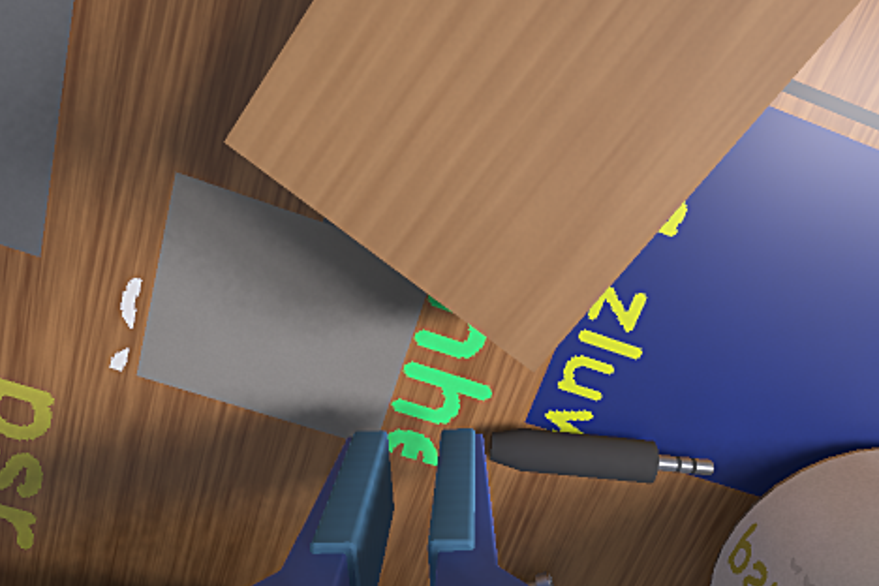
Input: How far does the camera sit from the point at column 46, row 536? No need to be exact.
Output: 15 cm.
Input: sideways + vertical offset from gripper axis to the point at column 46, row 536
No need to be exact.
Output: Left 9 cm, down 3 cm.
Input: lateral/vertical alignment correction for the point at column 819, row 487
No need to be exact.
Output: Right 9 cm, down 1 cm.
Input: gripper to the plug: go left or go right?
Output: Right.
